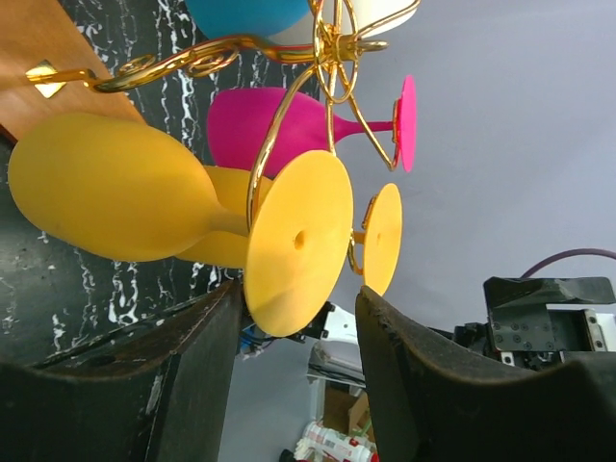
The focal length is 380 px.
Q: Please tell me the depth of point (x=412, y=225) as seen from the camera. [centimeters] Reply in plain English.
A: Point (x=412, y=225) lies at roughly 82.6 cm from the camera.
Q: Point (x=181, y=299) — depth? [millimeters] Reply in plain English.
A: The estimated depth of point (x=181, y=299) from the camera is 555 mm.
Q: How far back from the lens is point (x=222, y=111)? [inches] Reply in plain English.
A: From the viewpoint of this photo, point (x=222, y=111) is 12.9 in away.
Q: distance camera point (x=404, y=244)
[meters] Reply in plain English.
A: In this image, the depth of point (x=404, y=244) is roughly 0.842 m.
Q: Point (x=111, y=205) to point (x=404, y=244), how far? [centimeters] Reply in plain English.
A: The direct distance between point (x=111, y=205) and point (x=404, y=244) works out to 73.5 cm.
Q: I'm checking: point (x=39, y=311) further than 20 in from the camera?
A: No
